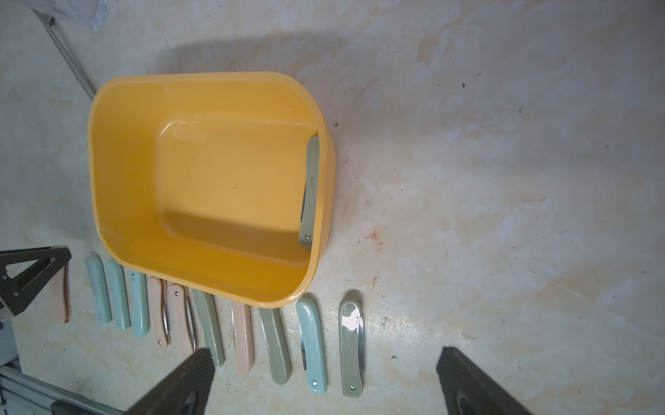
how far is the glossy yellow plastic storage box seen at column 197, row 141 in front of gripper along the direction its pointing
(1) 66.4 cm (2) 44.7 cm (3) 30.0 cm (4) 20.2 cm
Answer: 4
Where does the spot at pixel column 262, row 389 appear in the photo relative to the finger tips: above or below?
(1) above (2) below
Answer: 2
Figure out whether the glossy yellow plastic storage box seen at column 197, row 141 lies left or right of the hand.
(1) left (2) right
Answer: 1
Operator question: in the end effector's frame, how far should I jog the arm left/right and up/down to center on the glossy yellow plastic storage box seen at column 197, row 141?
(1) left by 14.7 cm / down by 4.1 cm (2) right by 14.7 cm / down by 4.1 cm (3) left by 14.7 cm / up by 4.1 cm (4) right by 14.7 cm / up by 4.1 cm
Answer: 3
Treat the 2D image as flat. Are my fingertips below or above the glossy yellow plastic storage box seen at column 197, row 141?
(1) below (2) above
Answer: 1
